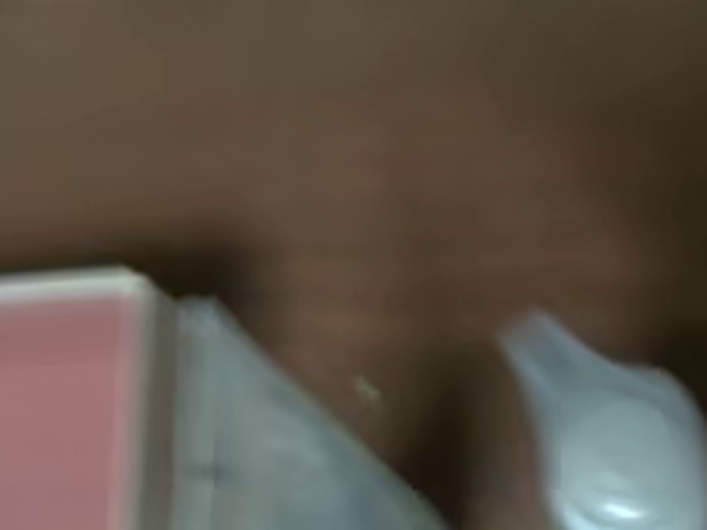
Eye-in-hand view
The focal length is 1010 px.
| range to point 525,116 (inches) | 17.8 |
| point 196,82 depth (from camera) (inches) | 20.0 |
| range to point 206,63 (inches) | 20.1 |
